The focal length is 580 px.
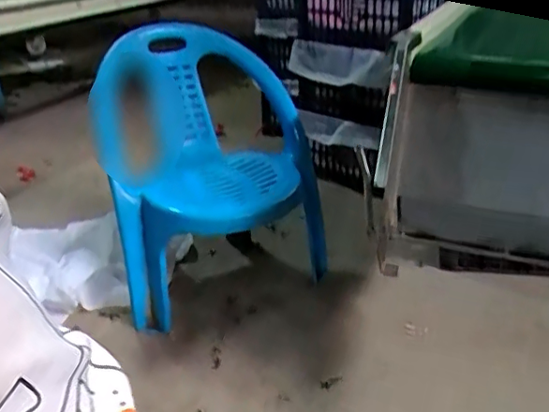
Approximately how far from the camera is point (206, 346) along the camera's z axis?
1.150 metres

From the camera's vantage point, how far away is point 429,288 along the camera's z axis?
50.67 inches

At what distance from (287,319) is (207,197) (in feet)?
1.041

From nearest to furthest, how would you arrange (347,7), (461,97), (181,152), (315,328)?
(461,97) < (315,328) < (181,152) < (347,7)

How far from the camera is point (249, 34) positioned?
2.423 meters

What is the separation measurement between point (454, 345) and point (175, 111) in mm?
816

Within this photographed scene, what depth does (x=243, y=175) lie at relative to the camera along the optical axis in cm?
123.4

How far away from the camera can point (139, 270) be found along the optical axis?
46.18 inches

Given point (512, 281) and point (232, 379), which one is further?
point (512, 281)

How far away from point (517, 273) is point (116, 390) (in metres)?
1.179

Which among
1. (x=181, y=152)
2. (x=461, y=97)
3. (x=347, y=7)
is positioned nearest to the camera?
(x=461, y=97)

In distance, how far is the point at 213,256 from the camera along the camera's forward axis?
4.985 feet

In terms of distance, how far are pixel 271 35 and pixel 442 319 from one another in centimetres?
134.6

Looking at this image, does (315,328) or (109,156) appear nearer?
(315,328)

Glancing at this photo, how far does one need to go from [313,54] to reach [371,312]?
0.922 m

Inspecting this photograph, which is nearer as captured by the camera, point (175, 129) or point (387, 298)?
point (387, 298)

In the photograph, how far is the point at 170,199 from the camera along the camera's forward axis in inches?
53.85

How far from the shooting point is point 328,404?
1.000m

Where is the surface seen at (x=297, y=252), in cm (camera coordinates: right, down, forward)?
(5.9, 11.8, 147.9)

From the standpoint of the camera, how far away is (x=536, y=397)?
1.072 metres

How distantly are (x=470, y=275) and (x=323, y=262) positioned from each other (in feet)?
1.122

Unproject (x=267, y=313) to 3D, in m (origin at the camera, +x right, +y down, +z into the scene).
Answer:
(-0.015, 0.227, 1.224)

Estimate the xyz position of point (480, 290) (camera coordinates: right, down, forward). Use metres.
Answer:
(0.453, 0.187, 1.275)
